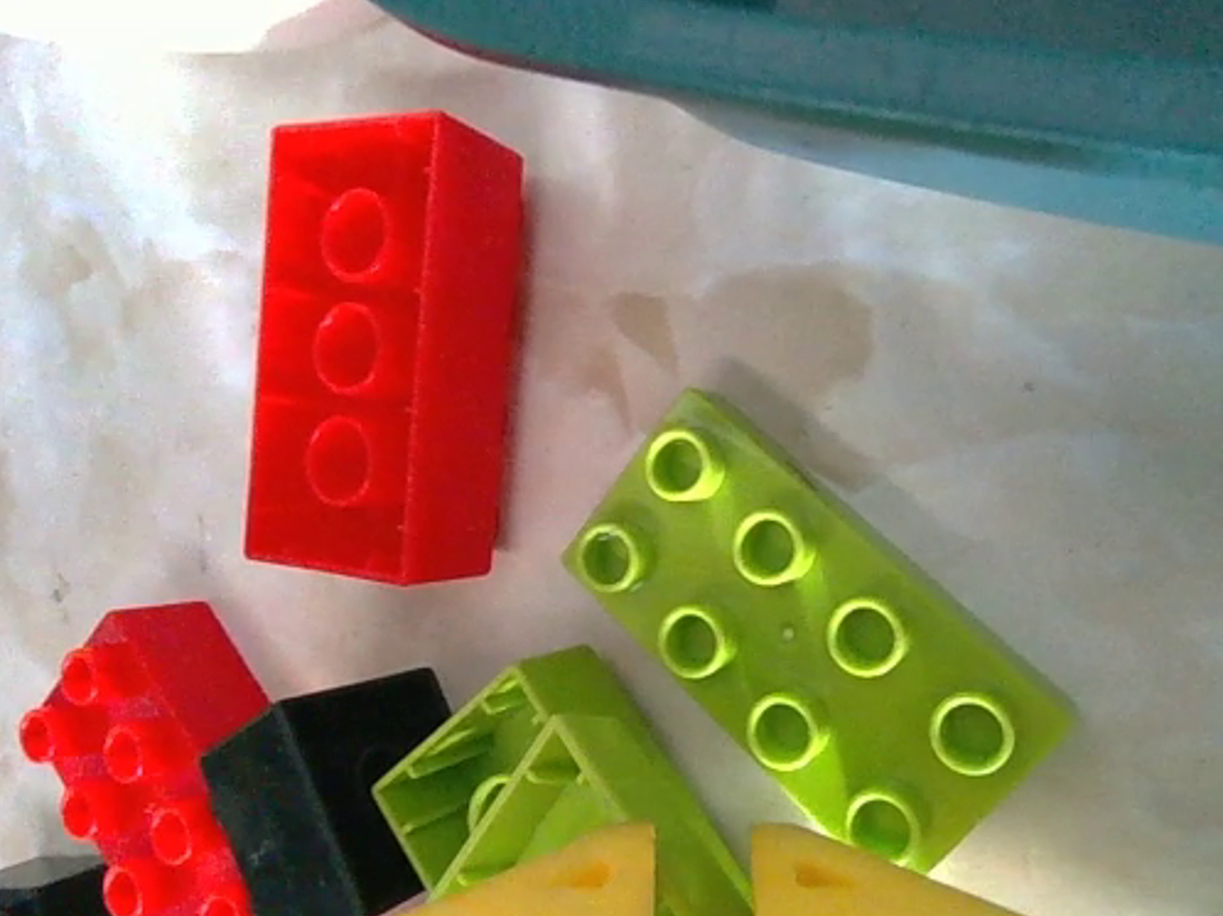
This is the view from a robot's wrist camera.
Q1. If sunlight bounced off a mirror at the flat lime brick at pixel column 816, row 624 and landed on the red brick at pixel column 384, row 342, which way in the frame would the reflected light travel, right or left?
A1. Left

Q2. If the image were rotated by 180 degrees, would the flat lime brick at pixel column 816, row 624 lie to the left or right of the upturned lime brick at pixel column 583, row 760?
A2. Left

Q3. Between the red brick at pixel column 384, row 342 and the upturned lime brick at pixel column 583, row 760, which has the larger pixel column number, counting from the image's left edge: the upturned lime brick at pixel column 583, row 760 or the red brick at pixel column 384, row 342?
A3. The upturned lime brick

